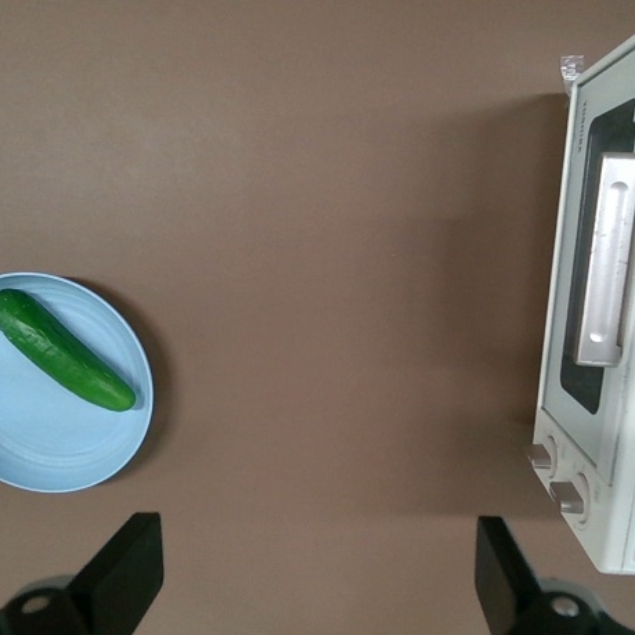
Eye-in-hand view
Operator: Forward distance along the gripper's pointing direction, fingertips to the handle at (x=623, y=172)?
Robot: about 0.183 metres
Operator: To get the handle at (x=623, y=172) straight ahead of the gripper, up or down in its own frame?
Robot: up
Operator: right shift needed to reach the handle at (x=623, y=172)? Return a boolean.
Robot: true
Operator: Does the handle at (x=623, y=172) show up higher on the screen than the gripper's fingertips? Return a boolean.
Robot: true
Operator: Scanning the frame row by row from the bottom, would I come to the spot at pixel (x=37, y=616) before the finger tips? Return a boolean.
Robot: true
